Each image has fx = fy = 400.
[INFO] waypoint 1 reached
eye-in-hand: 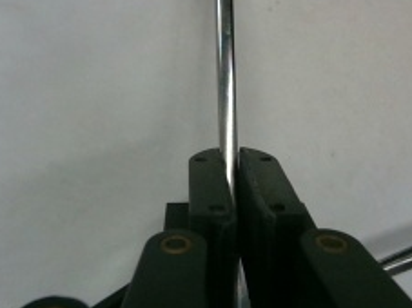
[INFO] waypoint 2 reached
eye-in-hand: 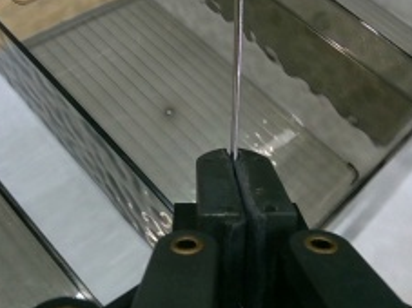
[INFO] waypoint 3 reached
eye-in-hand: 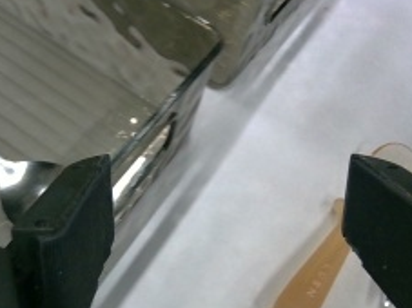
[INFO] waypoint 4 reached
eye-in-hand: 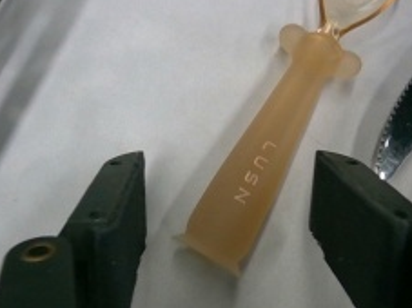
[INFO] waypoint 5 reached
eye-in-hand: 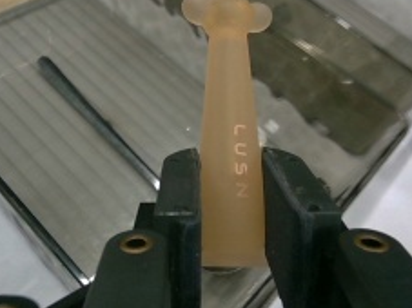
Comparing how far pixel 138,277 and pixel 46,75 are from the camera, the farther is pixel 46,75.
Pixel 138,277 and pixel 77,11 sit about 28.0 cm from each other.
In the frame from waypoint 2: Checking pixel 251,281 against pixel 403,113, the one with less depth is pixel 251,281.
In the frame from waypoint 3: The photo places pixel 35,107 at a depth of 21.6 cm.
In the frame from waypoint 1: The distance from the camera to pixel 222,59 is 13.0 cm.
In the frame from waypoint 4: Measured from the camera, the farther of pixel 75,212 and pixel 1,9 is pixel 1,9.
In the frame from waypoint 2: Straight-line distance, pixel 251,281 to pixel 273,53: 23.3 cm.
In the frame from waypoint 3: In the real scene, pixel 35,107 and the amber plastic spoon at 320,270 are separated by 17.3 cm, point to point.
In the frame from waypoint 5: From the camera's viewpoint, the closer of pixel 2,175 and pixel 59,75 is pixel 2,175.
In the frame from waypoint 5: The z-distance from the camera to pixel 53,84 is 25.4 cm.
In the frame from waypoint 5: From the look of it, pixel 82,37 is 28.1 cm from the camera.
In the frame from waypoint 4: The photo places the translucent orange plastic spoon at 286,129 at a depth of 11.7 cm.
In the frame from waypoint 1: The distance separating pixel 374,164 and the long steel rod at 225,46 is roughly 6.8 cm.
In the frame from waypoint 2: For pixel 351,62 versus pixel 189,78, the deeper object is pixel 189,78.
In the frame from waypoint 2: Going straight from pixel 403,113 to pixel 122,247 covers 18.5 cm.
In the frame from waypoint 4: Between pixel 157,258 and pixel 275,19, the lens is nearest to pixel 157,258.
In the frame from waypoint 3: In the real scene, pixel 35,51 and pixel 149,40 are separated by 8.7 cm, point to point.
